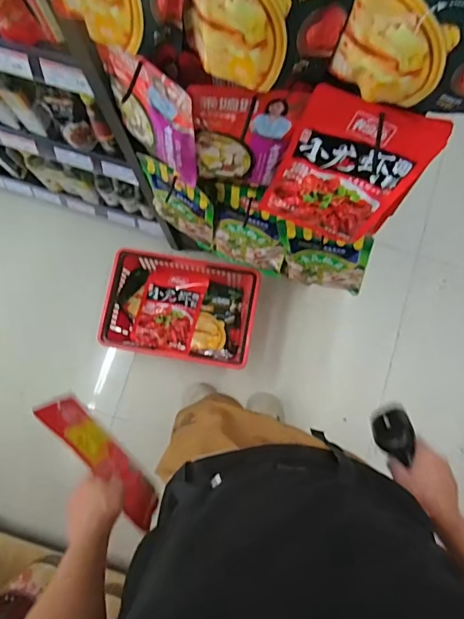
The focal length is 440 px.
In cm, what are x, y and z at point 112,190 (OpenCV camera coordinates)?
(-33.5, -33.5, 123.2)

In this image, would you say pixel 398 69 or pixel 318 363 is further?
pixel 318 363

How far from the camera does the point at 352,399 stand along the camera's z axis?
1.373 metres

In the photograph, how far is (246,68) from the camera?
1.533ft

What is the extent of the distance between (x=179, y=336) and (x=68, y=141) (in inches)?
23.02

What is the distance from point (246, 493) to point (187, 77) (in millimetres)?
516

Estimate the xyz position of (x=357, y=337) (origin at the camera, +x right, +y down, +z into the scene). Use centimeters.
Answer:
(40.4, 9.0, 141.1)

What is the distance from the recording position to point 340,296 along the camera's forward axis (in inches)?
55.75

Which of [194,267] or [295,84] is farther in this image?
[194,267]

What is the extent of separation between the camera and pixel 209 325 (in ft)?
4.321

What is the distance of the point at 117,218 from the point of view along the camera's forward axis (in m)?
1.360

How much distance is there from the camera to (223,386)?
4.449 ft

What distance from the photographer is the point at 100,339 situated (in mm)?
1206

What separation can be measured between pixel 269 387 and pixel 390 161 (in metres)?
0.883

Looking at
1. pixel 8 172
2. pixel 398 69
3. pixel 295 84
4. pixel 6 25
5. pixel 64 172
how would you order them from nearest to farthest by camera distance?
pixel 398 69 < pixel 295 84 < pixel 6 25 < pixel 64 172 < pixel 8 172

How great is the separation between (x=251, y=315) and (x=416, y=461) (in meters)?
0.645

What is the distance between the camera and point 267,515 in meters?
0.348

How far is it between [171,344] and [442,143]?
886mm

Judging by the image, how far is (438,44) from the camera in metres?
0.393

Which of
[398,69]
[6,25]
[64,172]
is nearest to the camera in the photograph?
[398,69]

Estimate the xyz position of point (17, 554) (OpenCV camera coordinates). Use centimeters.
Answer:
(-57.3, 65.4, 117.0)

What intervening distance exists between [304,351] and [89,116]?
2.882 ft

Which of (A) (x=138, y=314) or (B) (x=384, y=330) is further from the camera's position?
(B) (x=384, y=330)
